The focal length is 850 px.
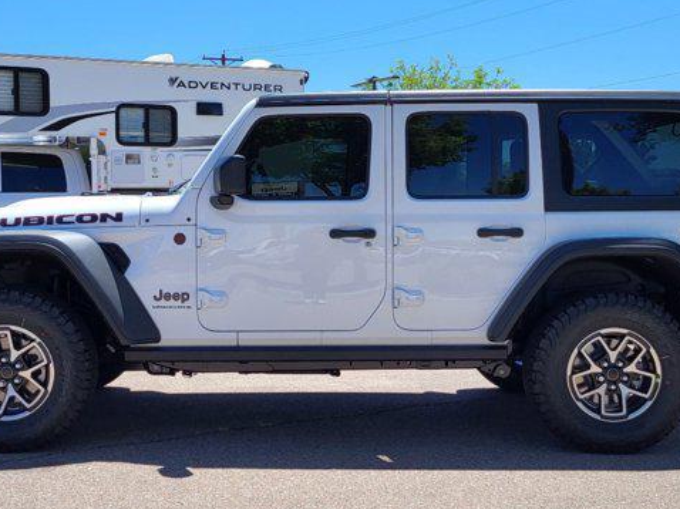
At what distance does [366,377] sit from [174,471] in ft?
9.16

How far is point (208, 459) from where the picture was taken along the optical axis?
450 centimetres

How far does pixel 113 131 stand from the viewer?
407 inches

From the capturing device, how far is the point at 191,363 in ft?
15.4

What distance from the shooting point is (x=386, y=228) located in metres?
4.71

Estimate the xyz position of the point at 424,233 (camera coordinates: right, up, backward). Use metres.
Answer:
(0.47, 0.11, -4.71)

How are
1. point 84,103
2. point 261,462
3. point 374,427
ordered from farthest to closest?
point 84,103 > point 374,427 > point 261,462

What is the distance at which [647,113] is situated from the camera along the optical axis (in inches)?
192

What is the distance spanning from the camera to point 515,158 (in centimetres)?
482

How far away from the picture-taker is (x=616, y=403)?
184 inches

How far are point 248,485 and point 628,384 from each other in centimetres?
215

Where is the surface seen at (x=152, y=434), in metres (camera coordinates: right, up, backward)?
(-1.12, -1.08, -5.04)

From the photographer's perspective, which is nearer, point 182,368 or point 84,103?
point 182,368

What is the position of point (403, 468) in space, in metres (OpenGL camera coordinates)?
(0.33, -1.11, -4.41)

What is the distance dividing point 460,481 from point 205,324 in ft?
5.28

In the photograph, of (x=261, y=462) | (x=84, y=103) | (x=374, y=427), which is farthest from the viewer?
(x=84, y=103)

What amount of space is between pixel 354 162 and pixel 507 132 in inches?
34.8

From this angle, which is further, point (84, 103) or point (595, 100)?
point (84, 103)

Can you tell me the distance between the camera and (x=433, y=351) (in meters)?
4.71

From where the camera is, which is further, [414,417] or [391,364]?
[414,417]

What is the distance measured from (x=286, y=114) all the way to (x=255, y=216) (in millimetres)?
627

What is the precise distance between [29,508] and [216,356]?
4.25 feet

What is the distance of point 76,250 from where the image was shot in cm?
454
